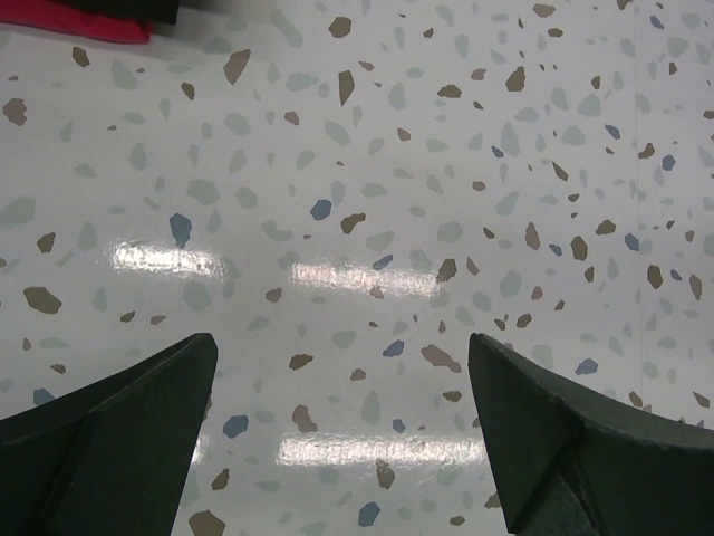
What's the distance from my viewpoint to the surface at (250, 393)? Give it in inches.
Close to 10.4 in.
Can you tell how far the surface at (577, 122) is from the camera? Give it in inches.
It's roughly 13.5 in from the lens.
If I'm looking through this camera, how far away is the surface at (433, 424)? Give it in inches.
About 11.3 in.
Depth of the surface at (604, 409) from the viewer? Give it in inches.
Maybe 3.3 in.
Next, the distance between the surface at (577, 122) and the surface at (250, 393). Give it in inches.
~12.5 in
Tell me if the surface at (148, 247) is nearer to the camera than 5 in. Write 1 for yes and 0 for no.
0
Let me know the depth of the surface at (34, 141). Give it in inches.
Close to 10.0 in.
